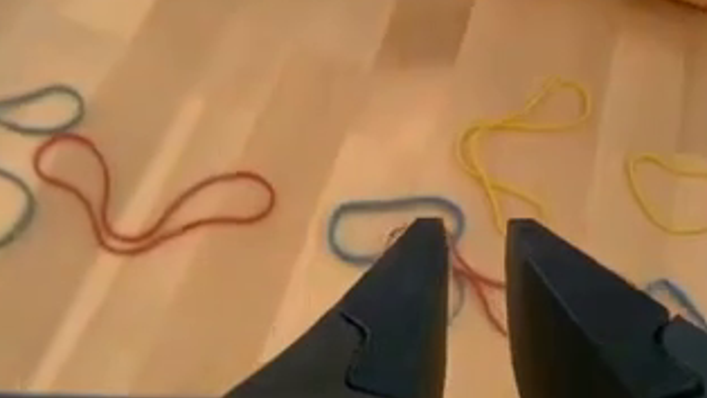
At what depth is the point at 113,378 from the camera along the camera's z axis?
0.351 meters

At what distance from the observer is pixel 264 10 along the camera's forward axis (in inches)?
17.60

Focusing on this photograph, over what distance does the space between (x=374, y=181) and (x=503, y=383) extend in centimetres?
12.4

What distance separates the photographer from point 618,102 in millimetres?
433

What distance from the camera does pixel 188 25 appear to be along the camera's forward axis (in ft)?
1.438

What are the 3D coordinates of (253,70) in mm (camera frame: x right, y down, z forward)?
(-59, -76, 428)

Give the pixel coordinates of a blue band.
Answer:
(379,219)

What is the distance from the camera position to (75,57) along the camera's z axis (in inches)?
16.69

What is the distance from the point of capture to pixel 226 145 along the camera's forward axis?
15.99 inches

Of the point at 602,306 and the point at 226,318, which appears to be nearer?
the point at 602,306

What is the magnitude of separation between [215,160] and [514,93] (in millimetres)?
180

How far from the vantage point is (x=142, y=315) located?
36.4 centimetres

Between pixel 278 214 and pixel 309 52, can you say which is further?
pixel 309 52

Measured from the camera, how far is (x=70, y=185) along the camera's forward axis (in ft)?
1.276

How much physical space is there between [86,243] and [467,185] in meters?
0.201

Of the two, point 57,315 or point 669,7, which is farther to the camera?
point 669,7

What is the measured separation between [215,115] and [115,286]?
0.107 metres

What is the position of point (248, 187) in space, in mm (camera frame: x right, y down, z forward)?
(-56, -7, 396)
